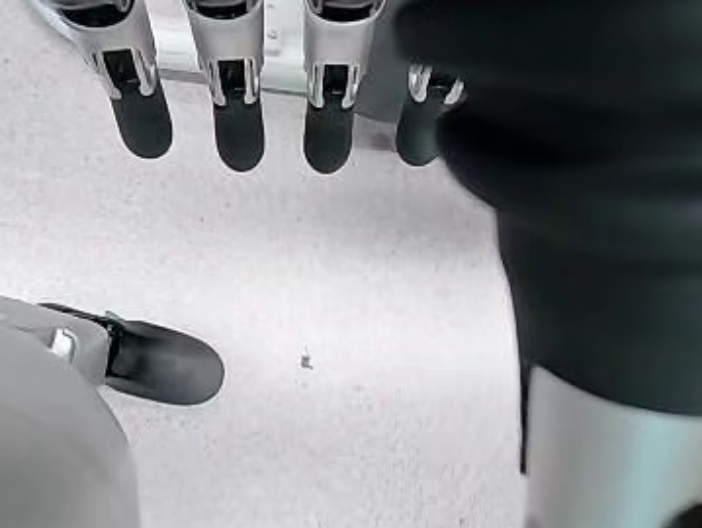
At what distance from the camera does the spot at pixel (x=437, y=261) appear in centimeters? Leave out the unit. 62.4
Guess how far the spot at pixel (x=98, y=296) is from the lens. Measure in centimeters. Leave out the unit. 53.7
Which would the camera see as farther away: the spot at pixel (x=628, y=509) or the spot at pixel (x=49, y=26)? spot at pixel (x=49, y=26)
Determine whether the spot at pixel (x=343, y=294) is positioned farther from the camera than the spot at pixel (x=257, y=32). Yep.
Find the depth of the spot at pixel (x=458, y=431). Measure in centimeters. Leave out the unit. 58.8
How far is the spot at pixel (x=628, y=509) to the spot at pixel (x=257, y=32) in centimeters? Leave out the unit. 13.6
